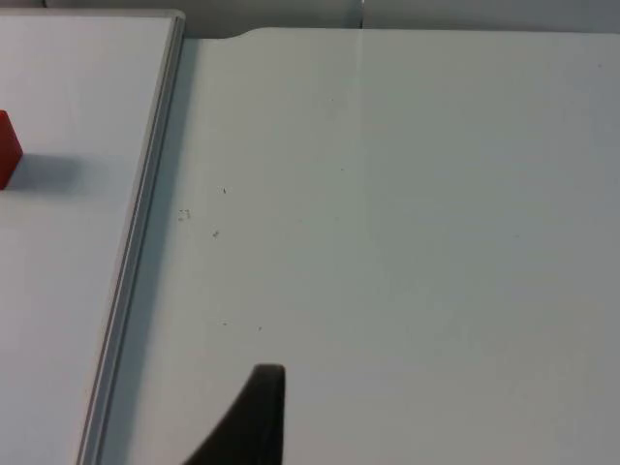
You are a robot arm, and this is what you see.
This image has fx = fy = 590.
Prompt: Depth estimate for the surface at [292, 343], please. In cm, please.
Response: I'd say 44.9 centimeters.

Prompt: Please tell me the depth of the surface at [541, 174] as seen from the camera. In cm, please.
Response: 58.1 centimeters, roughly.

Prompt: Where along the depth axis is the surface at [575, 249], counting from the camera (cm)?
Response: Estimated at 51.8 centimeters.

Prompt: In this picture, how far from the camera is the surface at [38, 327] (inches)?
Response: The surface at [38, 327] sits about 17.4 inches away.

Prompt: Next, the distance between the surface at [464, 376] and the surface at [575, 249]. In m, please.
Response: It's about 0.172 meters.

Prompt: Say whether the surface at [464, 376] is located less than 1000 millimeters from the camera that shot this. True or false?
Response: True

